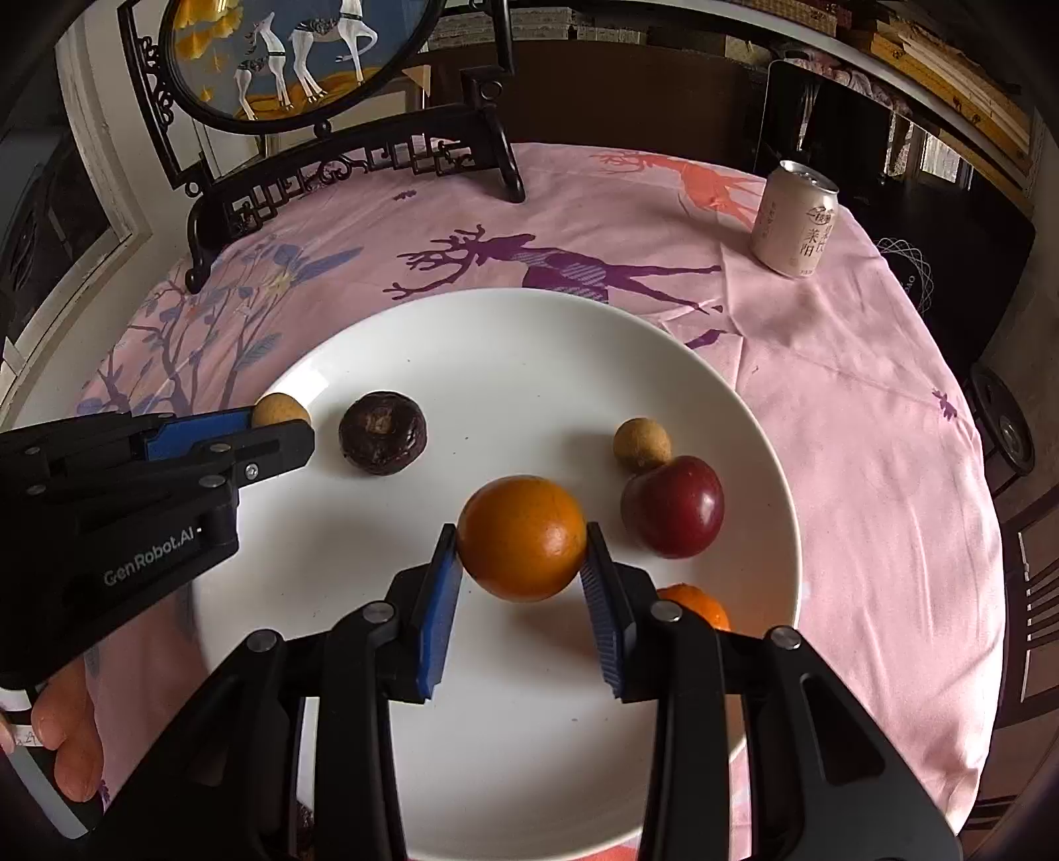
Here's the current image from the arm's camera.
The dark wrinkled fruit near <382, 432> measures 3.9 cm across.
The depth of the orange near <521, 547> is 9.9 cm.
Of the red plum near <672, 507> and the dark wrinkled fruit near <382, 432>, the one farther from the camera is the dark wrinkled fruit.
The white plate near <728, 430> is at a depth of 16.1 cm.
